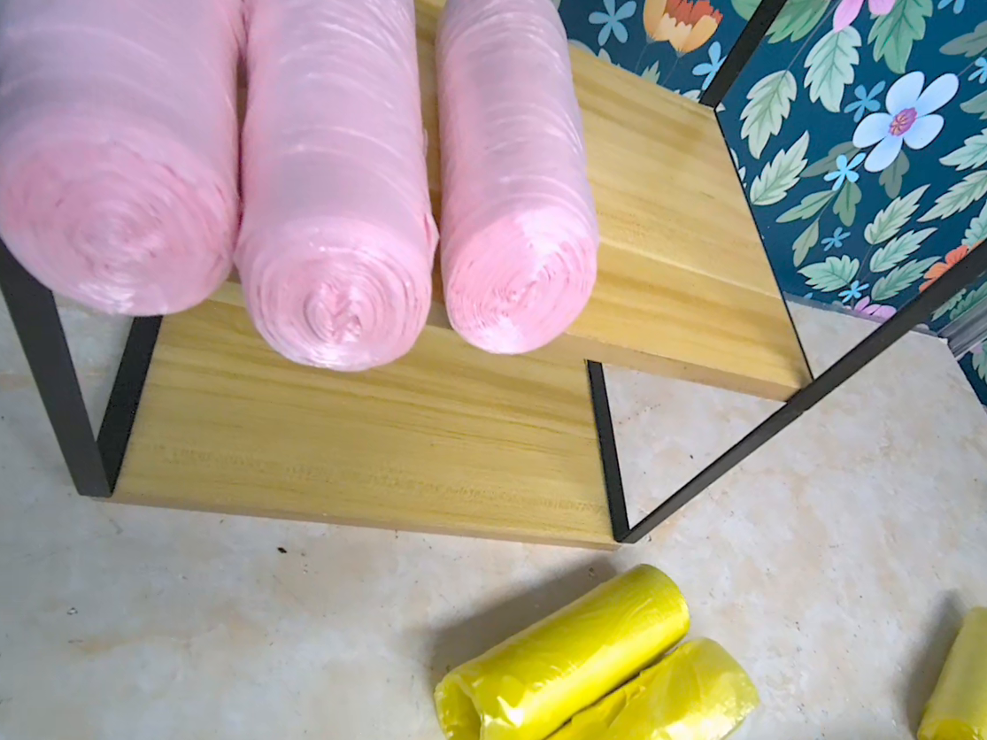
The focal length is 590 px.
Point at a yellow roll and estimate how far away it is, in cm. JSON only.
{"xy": [508, 698], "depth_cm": 27.3}
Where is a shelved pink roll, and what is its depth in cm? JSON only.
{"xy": [520, 230], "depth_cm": 15.8}
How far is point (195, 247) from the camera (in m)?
0.14
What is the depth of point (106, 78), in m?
0.12
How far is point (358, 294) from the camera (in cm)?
14.1
